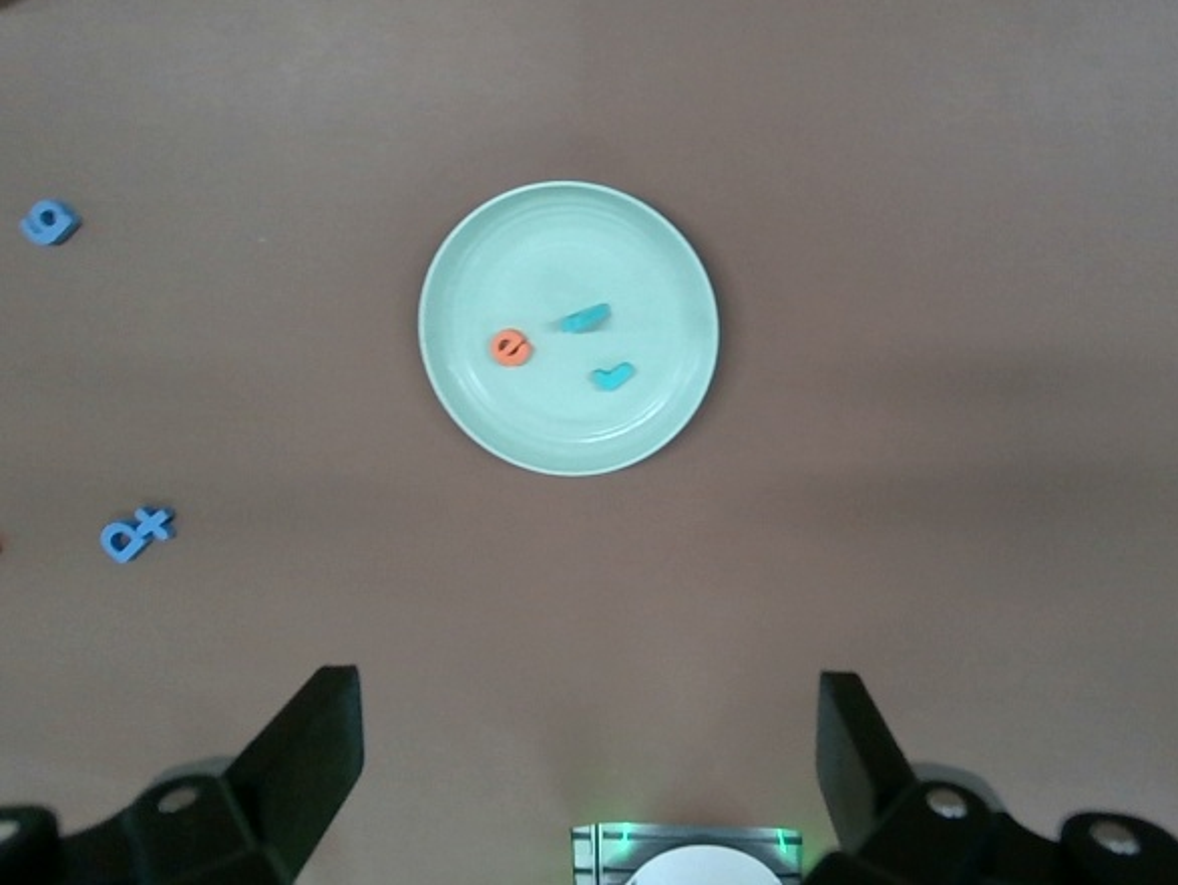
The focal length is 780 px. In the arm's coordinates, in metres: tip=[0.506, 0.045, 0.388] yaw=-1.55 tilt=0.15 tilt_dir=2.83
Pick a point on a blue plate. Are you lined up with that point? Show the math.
Blue plate: at (551, 250)
Going straight down, the gripper lands at: (653, 349)
Error right in the picture ≈ -0.067 m
Error up in the picture ≈ 0.067 m
Picture right, in the arm's axes = (cos(yaw), sin(yaw)) = (cos(-1.55), sin(-1.55)) = (0.021, -1.000)
Picture up, in the arm's axes = (-sin(yaw), cos(yaw)) = (1.000, 0.021)
Move = error right · picture right + error up · picture up = -0.067 · (0.021, -1.000) + 0.067 · (1.000, 0.021) = (0.066, 0.068) m
New position = tip + move = (0.506, 0.045) + (0.066, 0.068) = (0.572, 0.113) m
Distance to move = √(0.066² + 0.068²) = 0.095 m
Lined up (within 0.02 m)? 0.095 ≥ 0.02, so no
